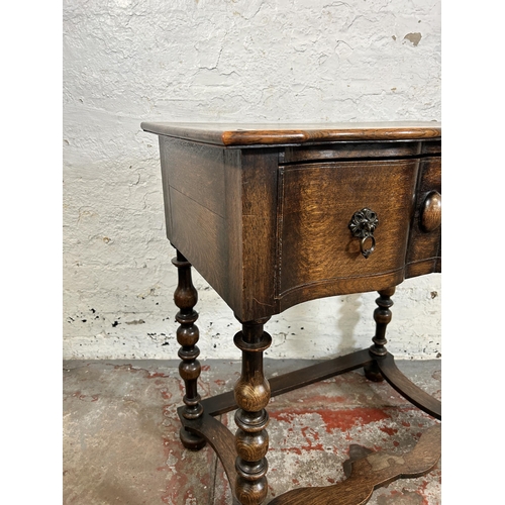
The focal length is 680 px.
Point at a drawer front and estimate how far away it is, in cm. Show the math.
Pixel: (329, 230)
Opposite edges: (278, 296), (409, 159)
Size in the image = sqrt((409 - 278)^2 + (296 - 159)^2) = 190 px
Real size ≈ 34.0 cm
Distance = focal length * real size / size in the image = 680 * 34.0 / 190 = 121.7 cm
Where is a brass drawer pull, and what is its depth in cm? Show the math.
Pixel: (365, 229)
Opposite edges: (363, 208), (367, 257)
Size in the image = sqrt((367 - 363)^2 + (257 - 208)^2) = 49 px
Real size ≈ 8.8 cm
Distance = focal length * real size / size in the image = 680 * 8.8 / 49 = 122.1 cm
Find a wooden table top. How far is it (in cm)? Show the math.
Pixel: (294, 131)
Opposite edges: (144, 129), (439, 131)
Size in the image = sqrt((439 - 144)^2 + (131 - 129)^2) = 295 px
Real size ≈ 49.6 cm
Distance = focal length * real size / size in the image = 680 * 49.6 / 295 = 114.3 cm
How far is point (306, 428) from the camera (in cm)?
185.2
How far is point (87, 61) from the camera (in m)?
1.909
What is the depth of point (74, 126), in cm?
196.8
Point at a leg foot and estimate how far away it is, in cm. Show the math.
Pixel: (188, 349)
Opposite edges: (178, 250), (194, 448)
Size in the image = sqrt((194 - 178)^2 + (448 - 250)^2) = 199 px
Real size ≈ 49.7 cm
Distance = focal length * real size / size in the image = 680 * 49.7 / 199 = 169.8 cm
